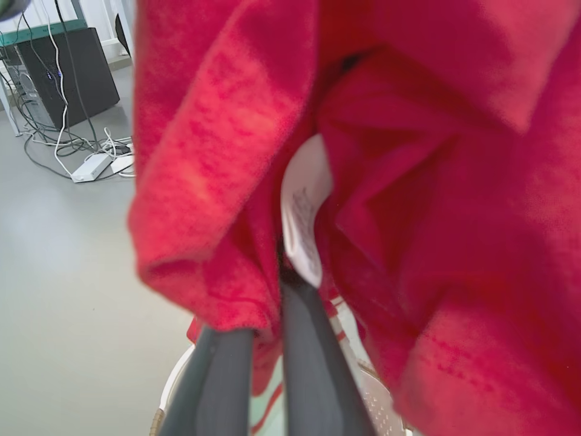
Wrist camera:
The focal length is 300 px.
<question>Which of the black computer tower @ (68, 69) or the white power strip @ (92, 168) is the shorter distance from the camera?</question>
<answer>the white power strip</answer>
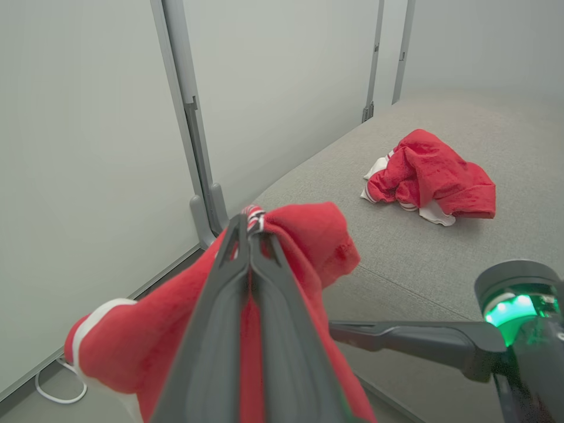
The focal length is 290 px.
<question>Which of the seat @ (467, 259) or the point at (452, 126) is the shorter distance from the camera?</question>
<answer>the seat @ (467, 259)</answer>
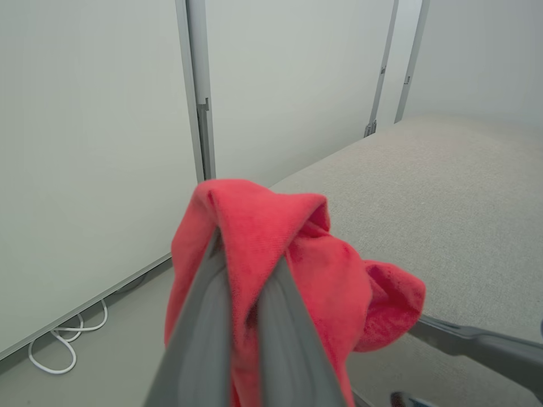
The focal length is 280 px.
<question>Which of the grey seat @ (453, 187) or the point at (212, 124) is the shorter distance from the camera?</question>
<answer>the grey seat @ (453, 187)</answer>
